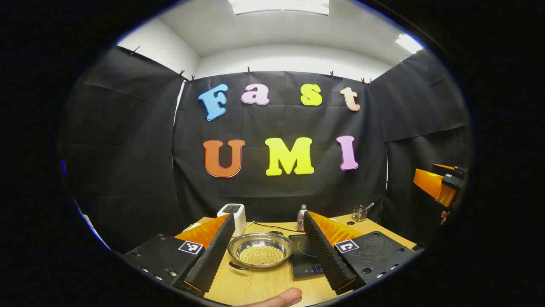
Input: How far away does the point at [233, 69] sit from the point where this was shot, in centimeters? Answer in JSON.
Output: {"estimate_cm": 112}
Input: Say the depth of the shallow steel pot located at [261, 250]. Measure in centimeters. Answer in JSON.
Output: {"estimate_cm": 45}
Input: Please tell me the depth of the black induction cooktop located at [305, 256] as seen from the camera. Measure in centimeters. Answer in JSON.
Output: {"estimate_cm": 36}
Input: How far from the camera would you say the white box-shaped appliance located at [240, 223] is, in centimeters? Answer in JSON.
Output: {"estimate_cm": 58}
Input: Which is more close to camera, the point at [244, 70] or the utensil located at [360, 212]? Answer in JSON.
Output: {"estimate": "utensil located at [360, 212]"}
